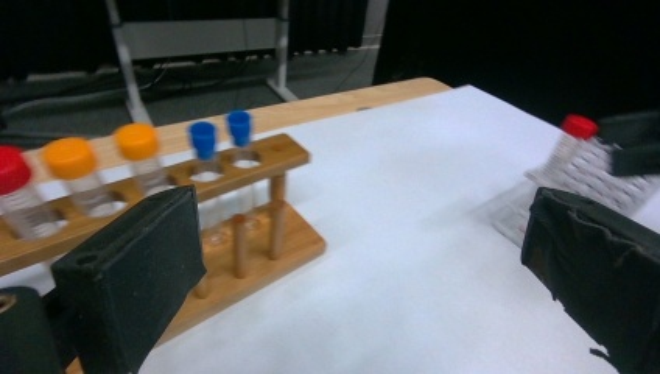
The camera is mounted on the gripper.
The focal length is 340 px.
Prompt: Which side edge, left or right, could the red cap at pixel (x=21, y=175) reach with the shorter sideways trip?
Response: left

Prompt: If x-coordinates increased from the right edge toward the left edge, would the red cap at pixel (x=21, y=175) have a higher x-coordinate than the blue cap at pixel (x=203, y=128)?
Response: yes

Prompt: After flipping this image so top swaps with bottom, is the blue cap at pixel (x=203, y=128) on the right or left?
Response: left

